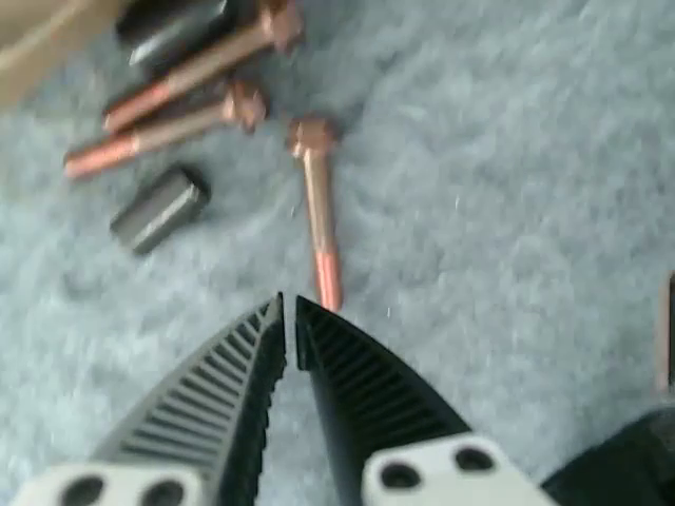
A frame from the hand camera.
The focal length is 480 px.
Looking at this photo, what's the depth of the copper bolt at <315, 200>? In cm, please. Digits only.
17.1
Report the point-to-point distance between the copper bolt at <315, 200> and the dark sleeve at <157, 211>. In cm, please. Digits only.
5.7
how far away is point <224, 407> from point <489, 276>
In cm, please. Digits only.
12.5
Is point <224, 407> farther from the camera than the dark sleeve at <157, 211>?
No
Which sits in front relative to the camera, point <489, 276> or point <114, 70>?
point <114, 70>
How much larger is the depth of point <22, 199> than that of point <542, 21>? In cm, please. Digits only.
2.8
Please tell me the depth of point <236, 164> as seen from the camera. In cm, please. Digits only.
17.1
